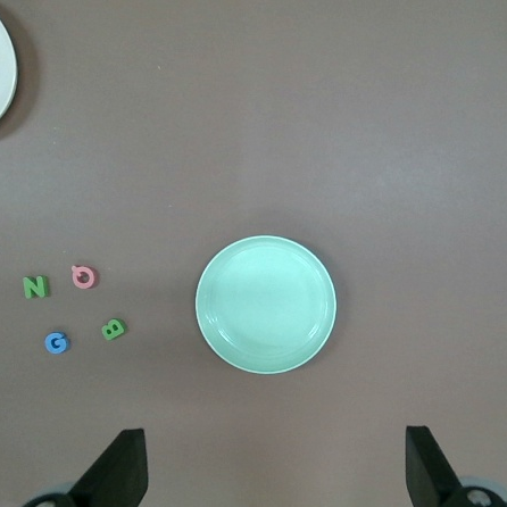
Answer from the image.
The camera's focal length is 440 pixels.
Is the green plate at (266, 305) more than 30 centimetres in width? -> no
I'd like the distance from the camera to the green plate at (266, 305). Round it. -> ~64 centimetres
